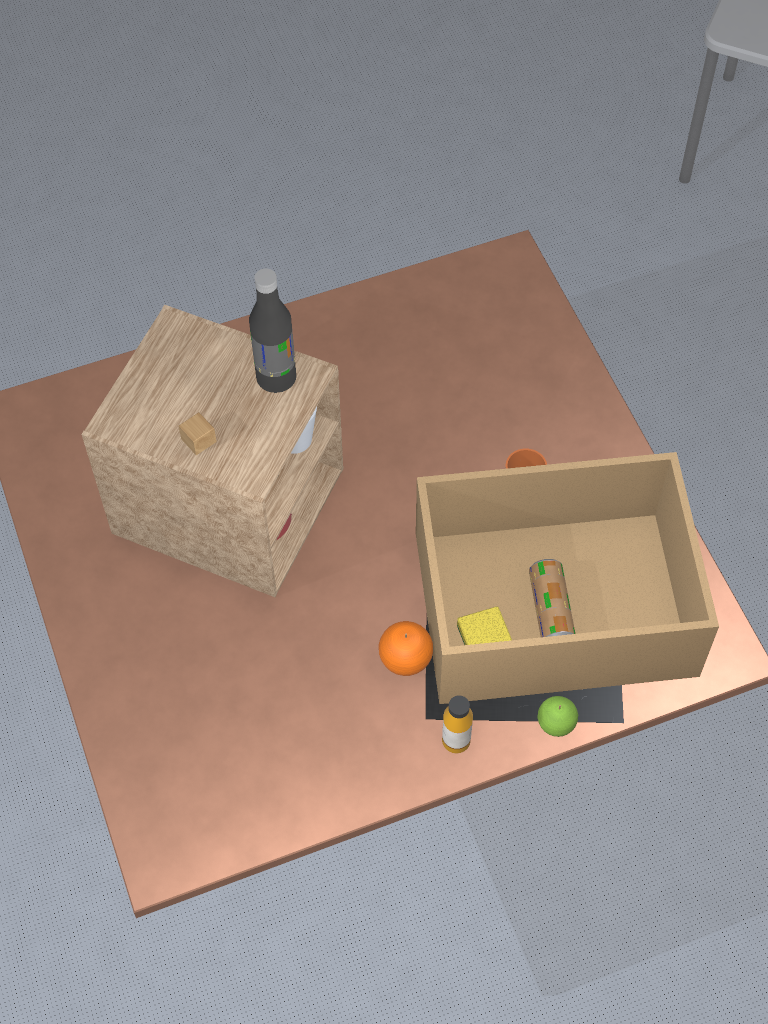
I want to know how far the cube located at (197,433) is from pixel (295,402).
A: 0.48 m
B: 0.82 m
C: 0.28 m
D: 0.16 m
Answer: D
I need the actual distance from the bottle located at (271,336) to the can located at (551,598), not the on-screen one.
A: 0.60 m
B: 0.29 m
C: 1.21 m
Answer: A
i need the depth for pixel (543,388)
A: 1.22 m
B: 1.82 m
C: 2.71 m
Answer: C
Let me know the depth of the cube located at (197,433).
A: 1.28 m
B: 2.28 m
C: 4.08 m
D: 0.71 m
Answer: B
Pixel (553,555) is how far from the camera?
A: 5.03 m
B: 1.29 m
C: 2.54 m
Answer: C
What's the distance to the bottle located at (271,336) from the camera position?
A: 2.24 m
B: 4.23 m
Answer: A
Give the depth of the can located at (551,598) relative to the camera.
A: 2.44 m
B: 5.21 m
Answer: A
